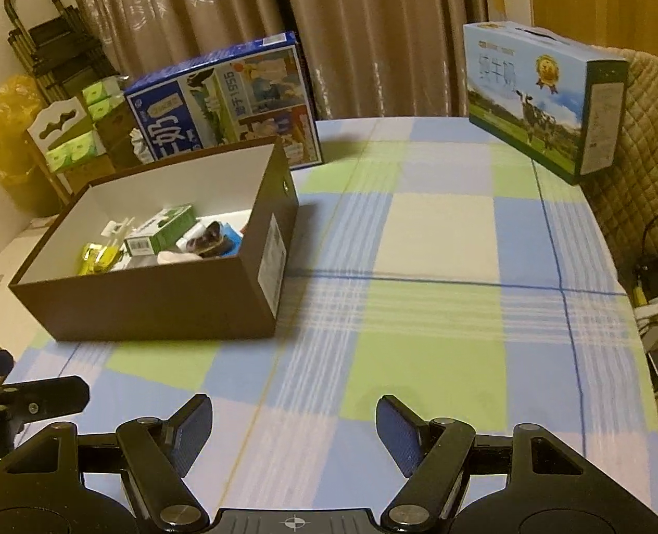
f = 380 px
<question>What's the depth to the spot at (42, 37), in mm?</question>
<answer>~1304 mm.</answer>
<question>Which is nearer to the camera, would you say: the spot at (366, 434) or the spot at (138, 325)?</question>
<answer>The spot at (366, 434).</answer>
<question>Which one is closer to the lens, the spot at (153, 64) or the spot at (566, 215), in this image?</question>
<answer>The spot at (566, 215).</answer>
